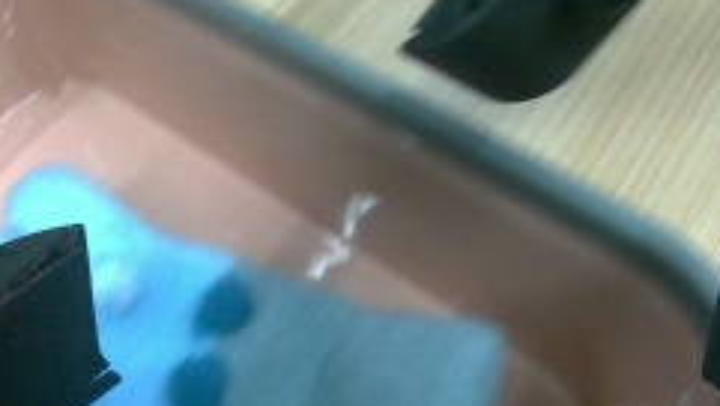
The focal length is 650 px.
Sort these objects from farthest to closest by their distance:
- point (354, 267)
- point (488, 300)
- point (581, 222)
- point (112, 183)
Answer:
point (112, 183)
point (354, 267)
point (488, 300)
point (581, 222)

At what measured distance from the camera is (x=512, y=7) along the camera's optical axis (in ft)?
0.265

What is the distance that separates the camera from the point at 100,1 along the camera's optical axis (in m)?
0.187

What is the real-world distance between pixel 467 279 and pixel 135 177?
129 millimetres

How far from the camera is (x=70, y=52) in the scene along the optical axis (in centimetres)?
23.4

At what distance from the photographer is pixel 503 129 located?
23.2 cm

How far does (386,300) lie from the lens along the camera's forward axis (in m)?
0.203

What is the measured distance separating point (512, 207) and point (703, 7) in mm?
168

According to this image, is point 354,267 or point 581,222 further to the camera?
point 354,267

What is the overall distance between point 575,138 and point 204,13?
0.134 metres

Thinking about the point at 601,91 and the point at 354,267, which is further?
the point at 601,91

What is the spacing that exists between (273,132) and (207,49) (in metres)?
0.029

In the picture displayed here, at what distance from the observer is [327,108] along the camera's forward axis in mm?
152

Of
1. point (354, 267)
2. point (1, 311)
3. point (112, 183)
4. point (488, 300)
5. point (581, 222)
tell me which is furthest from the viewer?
point (112, 183)

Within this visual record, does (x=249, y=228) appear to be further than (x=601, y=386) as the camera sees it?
Yes

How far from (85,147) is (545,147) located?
6.64 inches

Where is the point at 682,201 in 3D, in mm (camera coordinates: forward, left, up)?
(213, -105, 0)

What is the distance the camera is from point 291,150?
184 millimetres

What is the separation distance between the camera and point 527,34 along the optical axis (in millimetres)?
84

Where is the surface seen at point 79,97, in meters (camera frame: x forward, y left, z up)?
(0.251, 0.110, 0.041)

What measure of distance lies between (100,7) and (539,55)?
150 millimetres

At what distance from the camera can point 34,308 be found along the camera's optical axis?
2.75 inches

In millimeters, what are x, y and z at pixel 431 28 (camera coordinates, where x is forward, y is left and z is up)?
(85, -9, 23)
